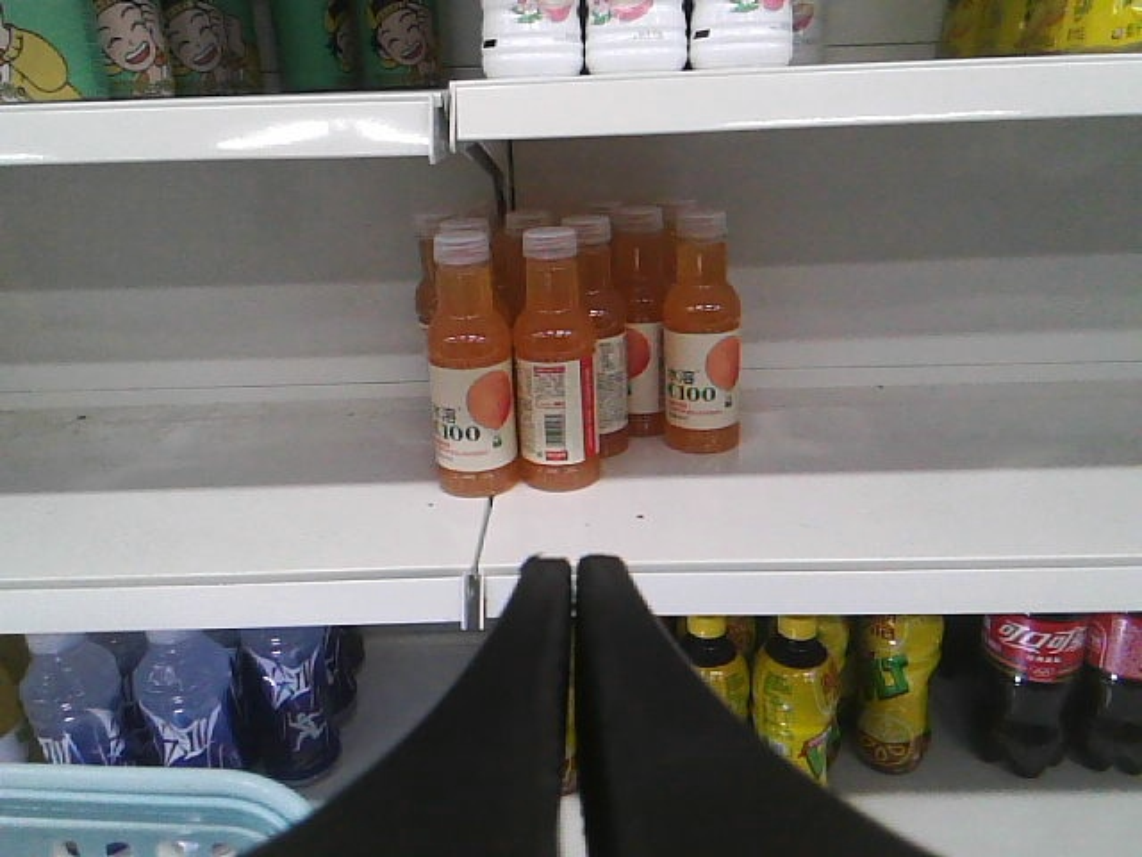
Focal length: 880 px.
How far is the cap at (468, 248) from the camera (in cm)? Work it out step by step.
Actual size ≈ 3.8 cm
Edges: (434, 248), (488, 248)
Apparent size = 488 - 434 = 54 px
Depth = focal length * actual size / apparent size = 880 * 3.8 / 54 = 61.9 cm
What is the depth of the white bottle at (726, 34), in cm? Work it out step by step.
Actual size ≈ 6.1 cm
Edges: (691, 34), (791, 34)
Apparent size = 791 - 691 = 100 px
Depth = focal length * actual size / apparent size = 880 * 6.1 / 100 = 53.7 cm
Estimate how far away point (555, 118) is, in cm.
46.7
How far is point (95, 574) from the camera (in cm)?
58.9
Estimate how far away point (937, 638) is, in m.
0.750
